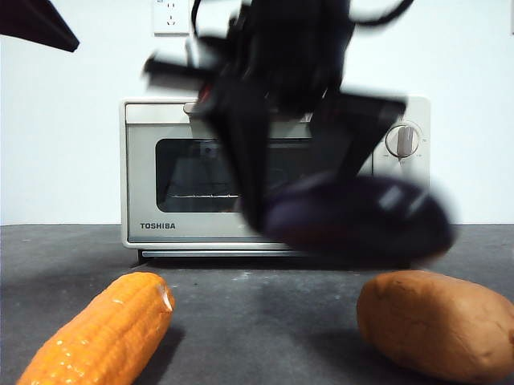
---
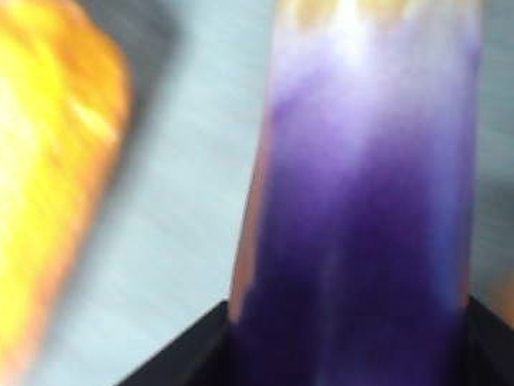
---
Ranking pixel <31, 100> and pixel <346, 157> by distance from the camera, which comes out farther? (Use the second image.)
pixel <31, 100>
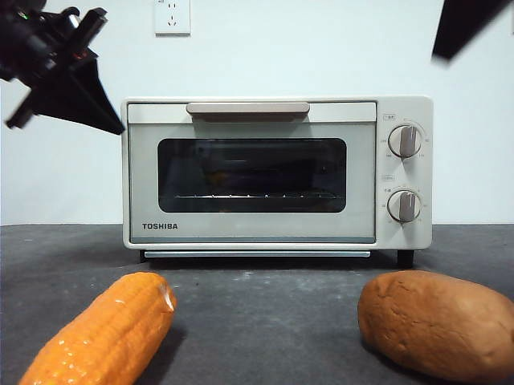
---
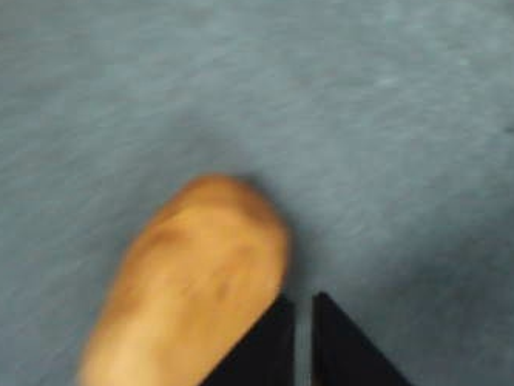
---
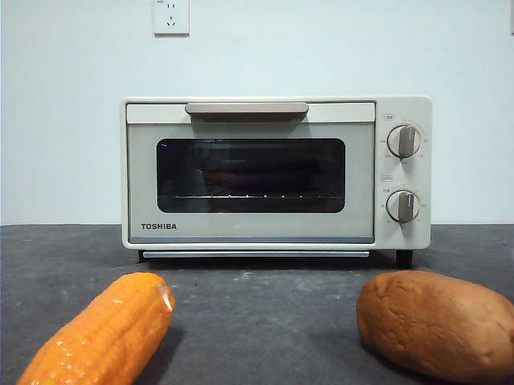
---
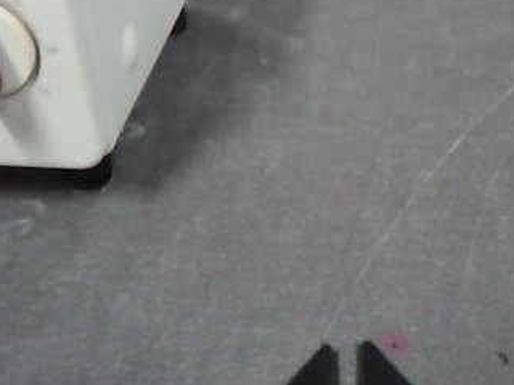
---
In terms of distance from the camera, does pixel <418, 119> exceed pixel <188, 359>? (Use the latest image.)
Yes.
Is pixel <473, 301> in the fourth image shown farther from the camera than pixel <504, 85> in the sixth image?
No.
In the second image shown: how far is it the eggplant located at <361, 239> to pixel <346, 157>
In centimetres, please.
1.1
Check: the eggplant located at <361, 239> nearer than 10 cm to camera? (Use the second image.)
Yes.
